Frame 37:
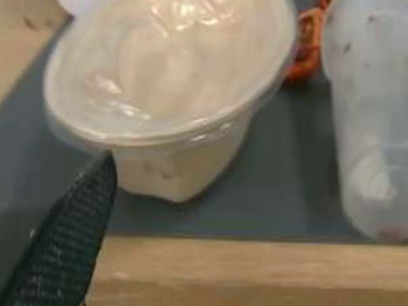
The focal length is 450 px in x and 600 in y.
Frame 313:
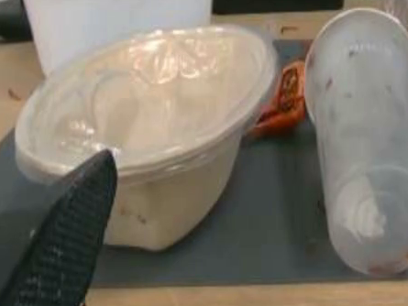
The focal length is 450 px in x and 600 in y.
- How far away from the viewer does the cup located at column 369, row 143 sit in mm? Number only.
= 229
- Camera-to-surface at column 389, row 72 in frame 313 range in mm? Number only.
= 268
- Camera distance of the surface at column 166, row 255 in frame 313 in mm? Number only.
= 267
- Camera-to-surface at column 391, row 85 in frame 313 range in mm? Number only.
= 261
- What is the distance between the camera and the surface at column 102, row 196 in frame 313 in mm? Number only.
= 114
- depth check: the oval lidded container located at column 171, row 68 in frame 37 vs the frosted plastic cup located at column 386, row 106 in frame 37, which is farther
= oval lidded container
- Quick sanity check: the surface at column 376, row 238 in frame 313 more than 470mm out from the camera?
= No.
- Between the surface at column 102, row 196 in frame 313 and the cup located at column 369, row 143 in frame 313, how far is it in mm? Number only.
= 161
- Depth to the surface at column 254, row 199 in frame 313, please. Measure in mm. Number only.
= 305
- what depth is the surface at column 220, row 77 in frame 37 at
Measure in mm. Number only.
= 308
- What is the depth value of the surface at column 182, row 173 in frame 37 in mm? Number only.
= 256
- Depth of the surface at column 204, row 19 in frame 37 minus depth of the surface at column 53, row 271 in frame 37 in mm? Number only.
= 262
